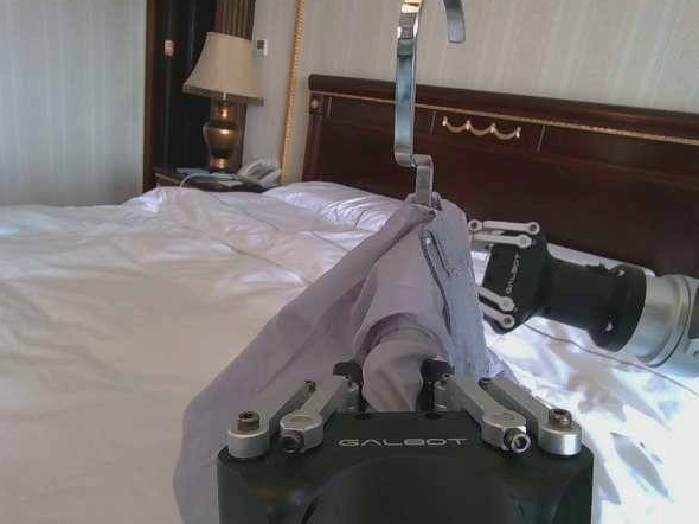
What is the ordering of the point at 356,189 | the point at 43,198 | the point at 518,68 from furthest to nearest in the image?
the point at 43,198 > the point at 356,189 > the point at 518,68

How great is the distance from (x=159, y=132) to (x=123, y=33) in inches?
27.47

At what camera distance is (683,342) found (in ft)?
1.044

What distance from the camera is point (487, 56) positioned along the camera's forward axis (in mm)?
1921

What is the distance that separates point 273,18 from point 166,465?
8.715 feet

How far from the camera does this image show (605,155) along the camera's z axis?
5.439 feet

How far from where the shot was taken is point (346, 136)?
7.797 ft

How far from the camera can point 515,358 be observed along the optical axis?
87.6 centimetres

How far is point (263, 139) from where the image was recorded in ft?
9.262

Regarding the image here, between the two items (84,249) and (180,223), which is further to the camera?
(180,223)

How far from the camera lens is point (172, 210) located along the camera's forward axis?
66.50 inches

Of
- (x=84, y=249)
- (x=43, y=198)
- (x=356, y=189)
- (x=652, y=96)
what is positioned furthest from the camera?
(x=43, y=198)

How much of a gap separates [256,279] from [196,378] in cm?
41.4

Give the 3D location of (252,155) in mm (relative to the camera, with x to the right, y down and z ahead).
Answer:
(-594, -655, 2901)

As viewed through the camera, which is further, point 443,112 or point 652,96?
point 443,112

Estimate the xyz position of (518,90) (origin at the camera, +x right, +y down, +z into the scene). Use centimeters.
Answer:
(68.3, -69.2, 186.1)

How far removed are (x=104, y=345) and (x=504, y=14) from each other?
187.4cm

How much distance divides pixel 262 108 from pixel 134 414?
2.456 meters

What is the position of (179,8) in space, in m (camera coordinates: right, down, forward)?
(-1.238, -1.846, 3.424)

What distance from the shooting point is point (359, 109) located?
7.548 feet

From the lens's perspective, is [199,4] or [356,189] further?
[199,4]

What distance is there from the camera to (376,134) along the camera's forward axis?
226.2 cm

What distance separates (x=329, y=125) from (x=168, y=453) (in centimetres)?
209.7
